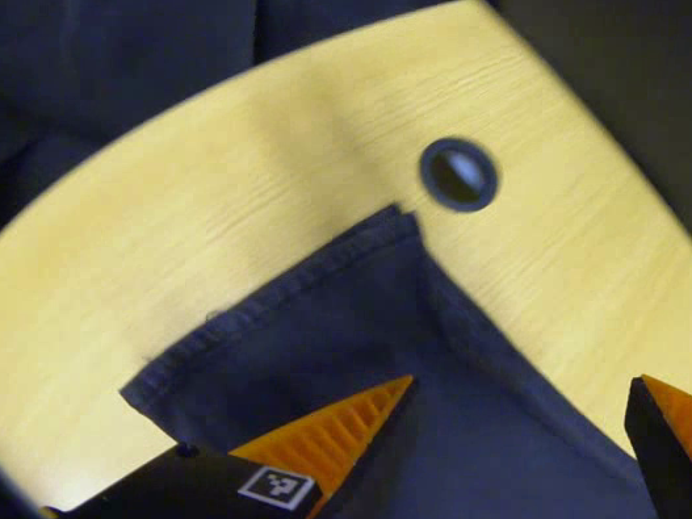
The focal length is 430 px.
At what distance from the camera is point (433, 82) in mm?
247

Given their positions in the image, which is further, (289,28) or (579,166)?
(289,28)

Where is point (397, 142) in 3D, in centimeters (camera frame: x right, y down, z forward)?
(2.7, -7.6, 23.5)

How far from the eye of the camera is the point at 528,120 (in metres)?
0.246

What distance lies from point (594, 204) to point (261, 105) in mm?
223

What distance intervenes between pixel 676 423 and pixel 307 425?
0.110m

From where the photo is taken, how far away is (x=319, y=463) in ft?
0.338

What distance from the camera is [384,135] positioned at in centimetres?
23.5

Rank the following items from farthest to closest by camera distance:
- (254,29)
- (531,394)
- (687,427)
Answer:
(254,29)
(531,394)
(687,427)

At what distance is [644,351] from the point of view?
0.221 meters

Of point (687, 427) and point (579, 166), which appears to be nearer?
point (687, 427)

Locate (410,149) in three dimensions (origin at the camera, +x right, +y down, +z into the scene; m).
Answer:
(0.035, -0.072, 0.235)

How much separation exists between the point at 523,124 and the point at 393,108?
0.089 metres

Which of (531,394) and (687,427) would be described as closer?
(687,427)

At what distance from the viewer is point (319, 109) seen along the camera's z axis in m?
0.235

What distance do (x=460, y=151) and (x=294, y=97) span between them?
10.8cm

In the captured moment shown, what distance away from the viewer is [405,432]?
0.135 m

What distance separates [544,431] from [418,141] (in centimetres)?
20.9

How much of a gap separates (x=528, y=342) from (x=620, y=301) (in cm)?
7.6

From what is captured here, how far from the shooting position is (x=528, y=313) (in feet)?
0.724

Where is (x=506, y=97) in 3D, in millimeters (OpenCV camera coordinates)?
(100, -124, 248)

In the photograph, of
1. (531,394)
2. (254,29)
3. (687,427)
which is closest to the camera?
(687,427)

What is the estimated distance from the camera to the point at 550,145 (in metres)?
0.242
